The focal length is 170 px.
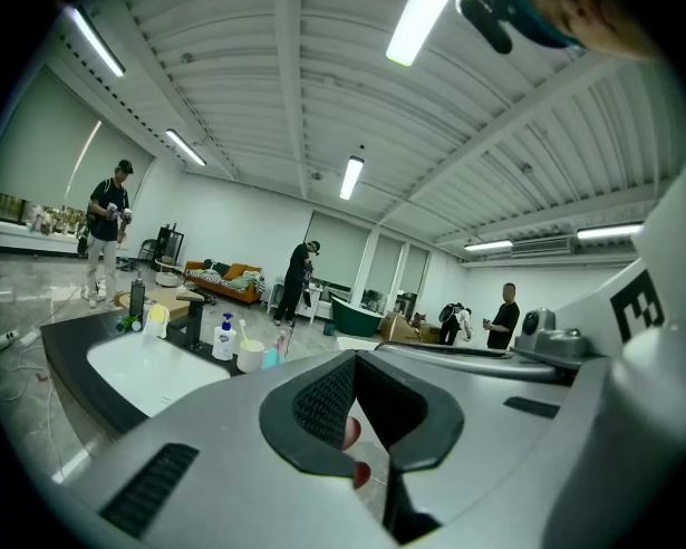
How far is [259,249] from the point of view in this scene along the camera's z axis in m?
3.704

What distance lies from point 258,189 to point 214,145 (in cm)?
148.2

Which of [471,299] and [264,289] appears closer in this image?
[264,289]

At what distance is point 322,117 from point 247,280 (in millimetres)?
3006

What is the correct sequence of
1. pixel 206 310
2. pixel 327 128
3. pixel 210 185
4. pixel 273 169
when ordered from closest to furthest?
pixel 327 128 → pixel 206 310 → pixel 273 169 → pixel 210 185

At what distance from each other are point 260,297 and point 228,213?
2227 mm

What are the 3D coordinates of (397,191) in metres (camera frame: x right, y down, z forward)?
(0.958, -1.473, 2.697)

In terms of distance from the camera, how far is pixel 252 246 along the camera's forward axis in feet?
12.069

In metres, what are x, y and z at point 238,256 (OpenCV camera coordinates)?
(-2.473, -0.424, 3.624)

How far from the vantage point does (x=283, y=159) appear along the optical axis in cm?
260.0

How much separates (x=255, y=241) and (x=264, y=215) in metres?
0.651

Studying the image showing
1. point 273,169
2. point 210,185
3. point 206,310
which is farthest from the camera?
point 210,185

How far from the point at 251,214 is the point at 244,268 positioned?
131.2 centimetres

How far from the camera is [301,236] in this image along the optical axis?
3869mm

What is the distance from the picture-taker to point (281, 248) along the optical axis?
3.789m

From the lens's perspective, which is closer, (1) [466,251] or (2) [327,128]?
(2) [327,128]

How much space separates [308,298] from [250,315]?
111.4 cm

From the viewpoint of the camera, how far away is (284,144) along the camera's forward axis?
218.0 centimetres

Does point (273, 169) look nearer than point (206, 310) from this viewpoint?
No

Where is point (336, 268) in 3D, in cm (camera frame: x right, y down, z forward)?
(-16.4, -15.1, 410.5)

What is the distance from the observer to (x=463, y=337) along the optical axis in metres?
3.376

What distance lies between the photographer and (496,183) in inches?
60.81

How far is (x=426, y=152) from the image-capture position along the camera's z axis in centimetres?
162.8
